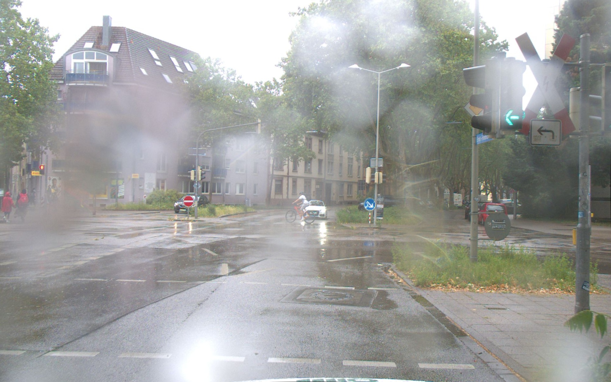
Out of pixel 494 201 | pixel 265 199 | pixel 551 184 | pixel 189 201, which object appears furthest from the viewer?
pixel 265 199

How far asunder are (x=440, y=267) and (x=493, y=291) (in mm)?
1557

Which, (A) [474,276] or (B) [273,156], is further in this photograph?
(B) [273,156]

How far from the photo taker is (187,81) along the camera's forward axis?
175 feet

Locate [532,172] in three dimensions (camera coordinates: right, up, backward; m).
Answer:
(17.31, 1.18, -40.14)

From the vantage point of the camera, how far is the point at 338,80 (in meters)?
34.2

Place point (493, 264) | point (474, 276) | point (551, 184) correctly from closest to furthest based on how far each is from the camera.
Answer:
1. point (474, 276)
2. point (493, 264)
3. point (551, 184)

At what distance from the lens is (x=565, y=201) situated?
41908 mm

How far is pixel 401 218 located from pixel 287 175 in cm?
4495

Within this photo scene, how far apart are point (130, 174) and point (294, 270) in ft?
150

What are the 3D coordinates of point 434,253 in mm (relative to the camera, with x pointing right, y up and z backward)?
(2543, -1281, -10557)

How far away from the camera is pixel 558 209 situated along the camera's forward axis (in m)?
42.6

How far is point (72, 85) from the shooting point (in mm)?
51299

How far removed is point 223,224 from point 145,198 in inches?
860

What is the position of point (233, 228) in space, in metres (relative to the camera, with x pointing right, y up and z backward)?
(-4.40, -2.20, -29.51)

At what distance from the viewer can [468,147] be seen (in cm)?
670

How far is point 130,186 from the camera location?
171 feet

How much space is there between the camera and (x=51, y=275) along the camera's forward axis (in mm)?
9158

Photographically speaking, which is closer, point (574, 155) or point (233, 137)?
point (574, 155)

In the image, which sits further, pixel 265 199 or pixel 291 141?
pixel 265 199

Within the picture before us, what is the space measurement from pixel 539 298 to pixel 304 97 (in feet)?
97.9

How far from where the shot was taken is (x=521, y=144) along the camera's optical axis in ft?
21.5

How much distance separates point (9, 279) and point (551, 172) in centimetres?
3990
